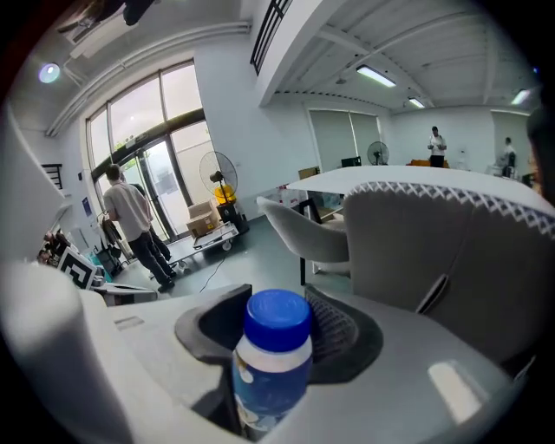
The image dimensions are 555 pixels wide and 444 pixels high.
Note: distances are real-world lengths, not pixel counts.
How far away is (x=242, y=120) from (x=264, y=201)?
296.6 centimetres

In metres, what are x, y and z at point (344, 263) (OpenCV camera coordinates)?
(0.285, 0.177, 0.510)

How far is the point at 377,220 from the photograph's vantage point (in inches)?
5.43

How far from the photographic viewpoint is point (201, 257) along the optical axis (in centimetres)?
183.1

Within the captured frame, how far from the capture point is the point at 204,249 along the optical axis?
64.42 inches

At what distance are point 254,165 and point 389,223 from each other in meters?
2.933

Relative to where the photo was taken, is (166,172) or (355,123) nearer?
(166,172)

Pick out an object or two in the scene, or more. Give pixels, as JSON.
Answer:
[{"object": "blue cap", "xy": [277, 323]}]

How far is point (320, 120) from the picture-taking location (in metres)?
3.004

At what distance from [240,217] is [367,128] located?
17.432ft

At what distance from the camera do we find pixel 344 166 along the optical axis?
3.352 metres

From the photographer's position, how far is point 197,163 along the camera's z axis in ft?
8.426

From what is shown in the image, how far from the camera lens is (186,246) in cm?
231.0

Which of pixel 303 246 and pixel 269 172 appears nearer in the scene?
pixel 303 246

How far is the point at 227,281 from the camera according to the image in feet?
4.023

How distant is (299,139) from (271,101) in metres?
1.138

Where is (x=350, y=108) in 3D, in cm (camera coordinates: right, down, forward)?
(237.6, -368.9, 314.2)
